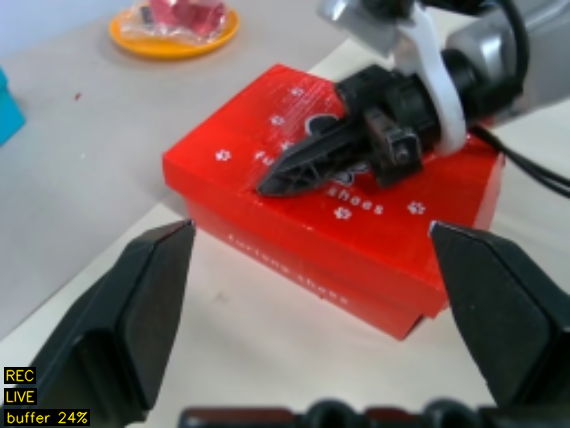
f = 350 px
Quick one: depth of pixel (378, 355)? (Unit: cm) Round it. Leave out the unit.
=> 24
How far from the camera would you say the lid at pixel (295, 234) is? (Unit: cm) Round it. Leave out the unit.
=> 23
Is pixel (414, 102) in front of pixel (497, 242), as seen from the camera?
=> no
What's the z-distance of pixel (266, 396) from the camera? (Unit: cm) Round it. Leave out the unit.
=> 22
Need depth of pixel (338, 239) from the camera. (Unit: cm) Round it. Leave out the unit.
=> 21
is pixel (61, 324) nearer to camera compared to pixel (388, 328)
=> yes
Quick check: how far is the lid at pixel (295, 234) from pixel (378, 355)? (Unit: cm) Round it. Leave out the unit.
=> 10
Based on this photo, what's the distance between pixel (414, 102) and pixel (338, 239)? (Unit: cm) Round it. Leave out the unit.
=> 9
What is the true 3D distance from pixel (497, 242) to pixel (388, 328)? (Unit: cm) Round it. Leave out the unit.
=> 18
